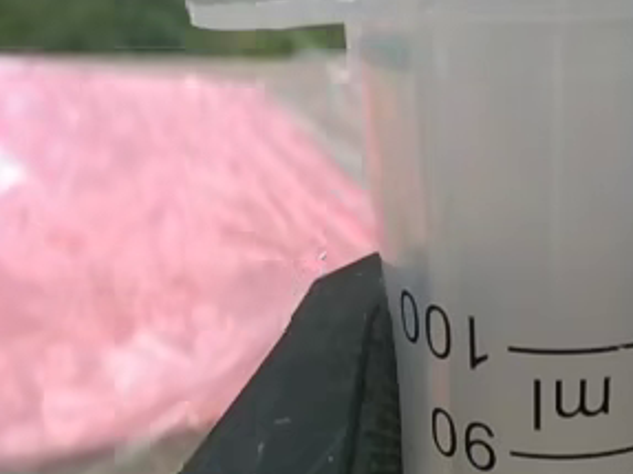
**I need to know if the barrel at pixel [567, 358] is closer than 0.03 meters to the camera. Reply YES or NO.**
NO

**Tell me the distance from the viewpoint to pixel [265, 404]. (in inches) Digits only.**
2.8

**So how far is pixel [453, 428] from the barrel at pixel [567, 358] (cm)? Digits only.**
1.3

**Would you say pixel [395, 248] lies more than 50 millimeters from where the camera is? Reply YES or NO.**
YES

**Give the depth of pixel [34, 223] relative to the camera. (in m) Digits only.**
0.398

